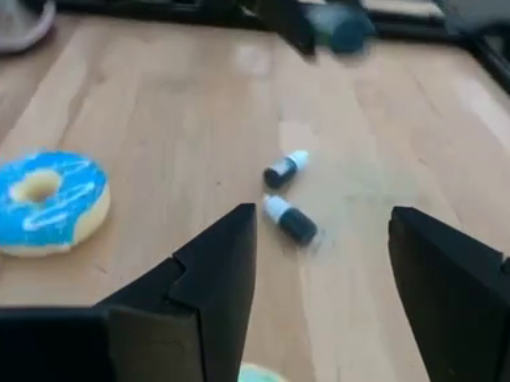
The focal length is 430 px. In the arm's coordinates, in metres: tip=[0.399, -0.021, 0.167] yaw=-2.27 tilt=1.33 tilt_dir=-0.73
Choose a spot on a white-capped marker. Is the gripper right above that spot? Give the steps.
White-capped marker: pixel (294, 223)
Going straight down, the gripper lands: below the image
Error right in the image ≈ 0.016 m
Error up in the image ≈ 0.141 m
Image right, in the arm's axes = (cos(yaw), sin(yaw)) = (cos(-2.27), sin(-2.27)) = (-0.644, -0.765)
Image up, in the arm's axes = (-sin(yaw), cos(yaw)) = (0.765, -0.644)
Move = error right × image right + error up × image up = 0.016 × (-0.644, -0.765) + 0.141 × (0.765, -0.644) = (0.098, -0.103) m
Goal = tip + move = (0.399, -0.021) + (0.098, -0.103) = (0.497, -0.124) m
Distance to move = √(0.098² + (-0.103)²) = 0.142 m
Lined up (within 0.02 m)? 0.142 ≥ 0.02, so no
